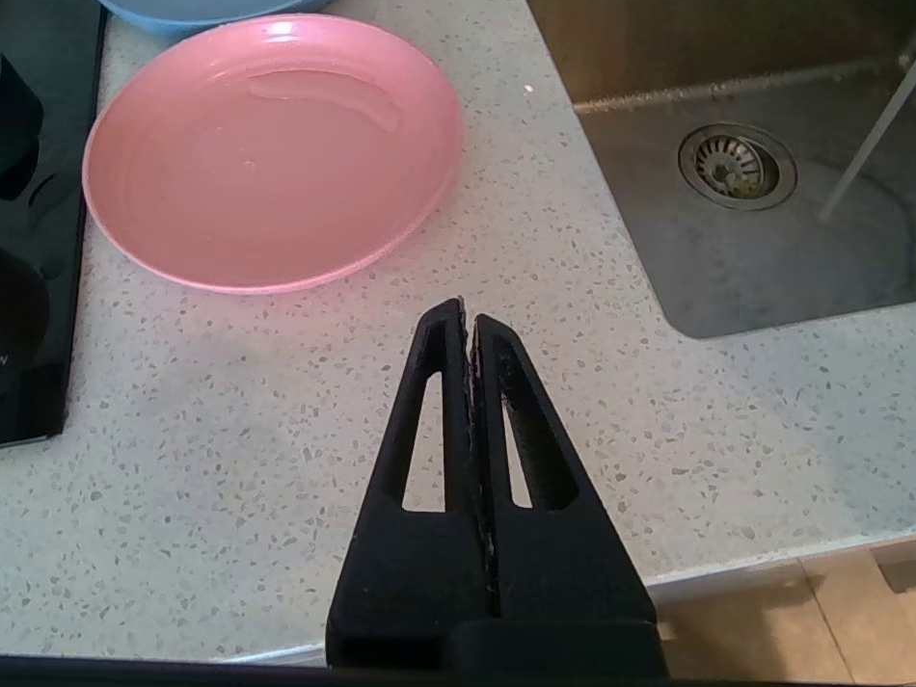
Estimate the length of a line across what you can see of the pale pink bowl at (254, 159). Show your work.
True size ≈ 19.8 cm
Endpoints: (87, 201), (459, 108)
Size in the image = √((459 - 87)² + (201 - 108)²) = 383 px
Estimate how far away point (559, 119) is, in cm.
35.8
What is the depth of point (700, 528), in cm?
24.6
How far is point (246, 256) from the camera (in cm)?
31.1
